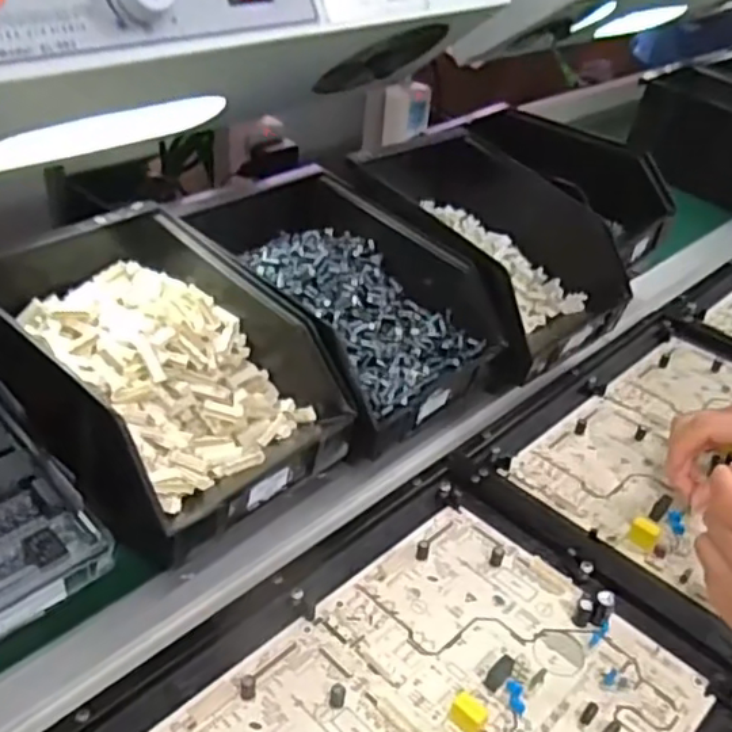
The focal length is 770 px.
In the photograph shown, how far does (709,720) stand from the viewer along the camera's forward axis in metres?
0.431

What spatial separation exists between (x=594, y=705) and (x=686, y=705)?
0.055m

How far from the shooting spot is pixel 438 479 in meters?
0.562

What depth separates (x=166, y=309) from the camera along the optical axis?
537 mm

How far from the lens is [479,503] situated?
55.4 centimetres

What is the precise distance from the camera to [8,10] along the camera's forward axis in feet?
1.198

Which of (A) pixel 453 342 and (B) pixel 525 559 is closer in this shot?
(B) pixel 525 559

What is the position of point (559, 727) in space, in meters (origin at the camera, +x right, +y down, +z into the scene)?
(0.106, 0.198, 0.422)

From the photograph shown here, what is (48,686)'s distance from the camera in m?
0.416

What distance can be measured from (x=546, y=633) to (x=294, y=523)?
0.175m

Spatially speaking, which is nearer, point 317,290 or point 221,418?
point 221,418

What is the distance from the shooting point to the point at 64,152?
0.492 metres

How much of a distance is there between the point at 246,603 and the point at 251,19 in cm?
35.2

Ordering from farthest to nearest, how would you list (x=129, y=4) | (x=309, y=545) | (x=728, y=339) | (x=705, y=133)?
(x=705, y=133), (x=728, y=339), (x=309, y=545), (x=129, y=4)

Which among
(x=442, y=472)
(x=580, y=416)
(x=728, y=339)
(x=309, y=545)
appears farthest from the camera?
(x=728, y=339)

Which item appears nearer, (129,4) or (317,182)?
(129,4)

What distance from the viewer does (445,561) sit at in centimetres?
51.0

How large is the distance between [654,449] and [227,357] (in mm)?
342

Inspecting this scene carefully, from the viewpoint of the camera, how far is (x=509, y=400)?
64.0cm

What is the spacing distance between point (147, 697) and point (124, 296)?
26.6 centimetres

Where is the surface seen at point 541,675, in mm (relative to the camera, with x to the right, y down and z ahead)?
(100, 177, 439)

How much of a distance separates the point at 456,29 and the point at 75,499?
46.0cm

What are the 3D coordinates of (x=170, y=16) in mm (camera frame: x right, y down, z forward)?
(-107, -191, 421)
